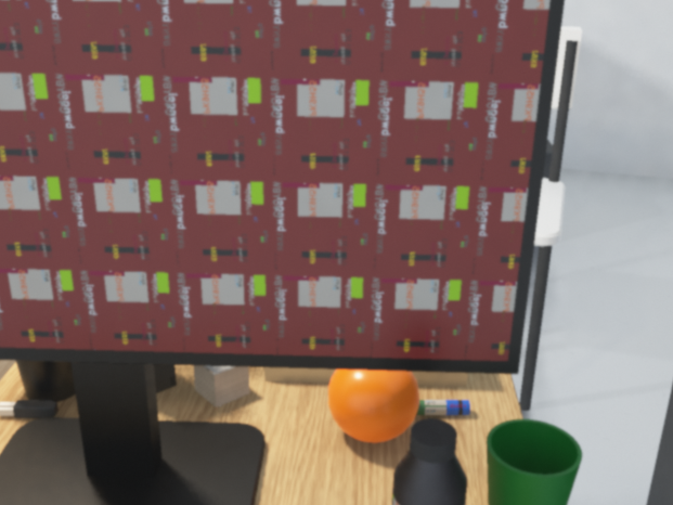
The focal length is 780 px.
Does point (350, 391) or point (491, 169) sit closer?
point (491, 169)

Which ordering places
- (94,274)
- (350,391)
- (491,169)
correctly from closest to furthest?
(491,169) < (94,274) < (350,391)

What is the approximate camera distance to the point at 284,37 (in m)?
0.479

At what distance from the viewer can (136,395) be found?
597mm

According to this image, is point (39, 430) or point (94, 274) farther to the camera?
point (39, 430)

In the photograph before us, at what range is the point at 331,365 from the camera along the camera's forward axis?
22.46 inches

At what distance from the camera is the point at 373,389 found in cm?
65.3

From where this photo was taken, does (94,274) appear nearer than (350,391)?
Yes

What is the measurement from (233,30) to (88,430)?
0.332 m

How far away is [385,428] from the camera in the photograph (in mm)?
658

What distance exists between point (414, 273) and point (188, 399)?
1.025 ft

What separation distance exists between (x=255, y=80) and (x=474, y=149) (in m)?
0.146

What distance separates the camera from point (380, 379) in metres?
0.657

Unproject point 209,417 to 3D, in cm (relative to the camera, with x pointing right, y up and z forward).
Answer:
(-11.7, -15.2, 72.1)

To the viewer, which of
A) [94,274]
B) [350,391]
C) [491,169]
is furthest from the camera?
[350,391]

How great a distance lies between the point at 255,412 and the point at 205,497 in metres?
0.132

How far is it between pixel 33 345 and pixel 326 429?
0.269 m

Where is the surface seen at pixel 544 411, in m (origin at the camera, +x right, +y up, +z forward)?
(0.503, -0.384, 1.889)

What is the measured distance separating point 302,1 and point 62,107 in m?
0.168

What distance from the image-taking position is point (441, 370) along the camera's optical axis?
56.9 cm

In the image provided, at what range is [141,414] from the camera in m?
0.604

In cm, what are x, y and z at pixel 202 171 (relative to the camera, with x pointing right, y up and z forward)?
(-8.8, 5.3, 51.4)

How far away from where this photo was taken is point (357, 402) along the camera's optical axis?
65.4 cm
